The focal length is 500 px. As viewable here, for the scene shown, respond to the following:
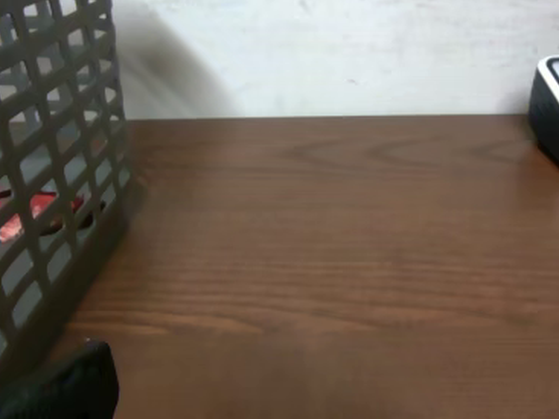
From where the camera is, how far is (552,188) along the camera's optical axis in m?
0.440

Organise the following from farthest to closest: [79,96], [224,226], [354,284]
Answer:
1. [224,226]
2. [354,284]
3. [79,96]

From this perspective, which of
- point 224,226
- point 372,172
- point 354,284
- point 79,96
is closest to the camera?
point 79,96

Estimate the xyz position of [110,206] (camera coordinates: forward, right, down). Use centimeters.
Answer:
(39.6, -12.6, -0.3)

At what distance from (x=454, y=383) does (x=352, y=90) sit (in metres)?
0.399

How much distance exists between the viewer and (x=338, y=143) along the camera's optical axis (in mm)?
551

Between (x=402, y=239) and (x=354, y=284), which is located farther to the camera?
(x=402, y=239)

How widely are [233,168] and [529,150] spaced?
1.040 ft

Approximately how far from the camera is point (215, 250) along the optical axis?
40.7 centimetres

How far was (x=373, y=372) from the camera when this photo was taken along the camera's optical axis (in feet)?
0.962

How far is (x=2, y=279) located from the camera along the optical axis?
0.949 feet

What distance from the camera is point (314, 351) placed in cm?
31.3

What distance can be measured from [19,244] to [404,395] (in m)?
0.224

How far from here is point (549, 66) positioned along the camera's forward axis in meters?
0.473

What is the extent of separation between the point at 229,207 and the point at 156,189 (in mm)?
84

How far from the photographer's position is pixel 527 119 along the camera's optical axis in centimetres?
57.1

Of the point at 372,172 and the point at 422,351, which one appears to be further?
the point at 372,172

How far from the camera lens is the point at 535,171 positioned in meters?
0.467

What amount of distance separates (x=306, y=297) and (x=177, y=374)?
98mm

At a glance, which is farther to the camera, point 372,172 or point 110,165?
point 372,172

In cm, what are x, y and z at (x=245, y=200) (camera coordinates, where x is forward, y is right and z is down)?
(46.8, -2.9, -0.9)

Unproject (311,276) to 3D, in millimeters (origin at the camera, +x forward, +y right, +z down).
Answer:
(371, 25, 50)

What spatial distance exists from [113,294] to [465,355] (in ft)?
0.811
